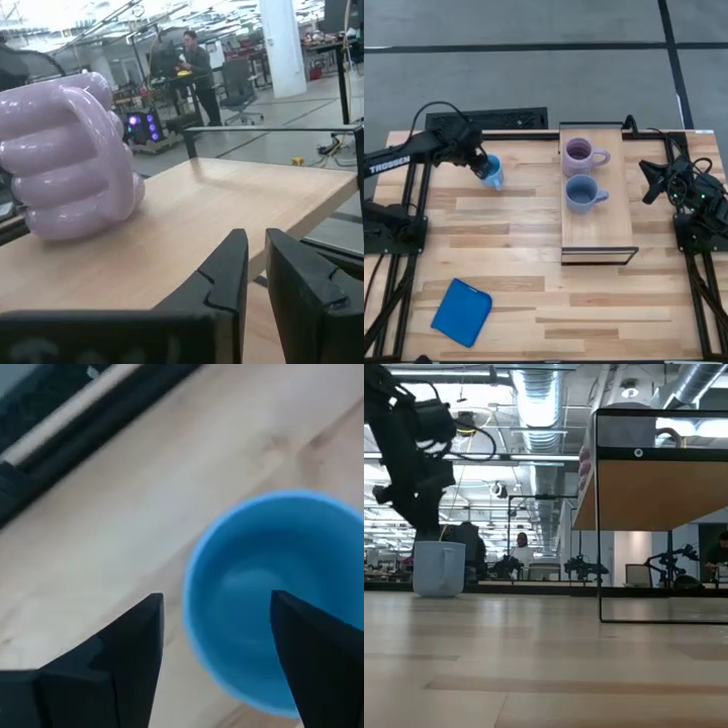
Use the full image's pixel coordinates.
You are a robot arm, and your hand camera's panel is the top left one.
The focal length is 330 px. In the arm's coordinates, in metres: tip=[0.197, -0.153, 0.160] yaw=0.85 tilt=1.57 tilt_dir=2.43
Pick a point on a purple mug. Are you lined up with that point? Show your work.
Purple mug: pixel (61, 152)
Where the gripper would land, going straight down: (268, 318)
Offset right in the picture: about -0.113 m
Offset up in the picture: about 0.104 m
Picture right, in the arm's axes = (cos(yaw), sin(yaw)) = (cos(0.85), sin(0.85)) = (0.660, 0.751)
Picture up, in the arm's axes = (-sin(yaw), cos(yaw)) = (-0.751, 0.660)
Move = offset right * picture right + offset up * picture up = -0.113 * (0.660, 0.751) + 0.104 * (-0.751, 0.660) = (-0.153, -0.016) m
Goal = tip + move = (0.197, -0.153) + (-0.153, -0.016) = (0.044, -0.169) m
Distance to move = sqrt((-0.153)^2 + (-0.016)^2) = 0.154 m
Lined up (within 0.02 m)? 0.154 >= 0.02, so no
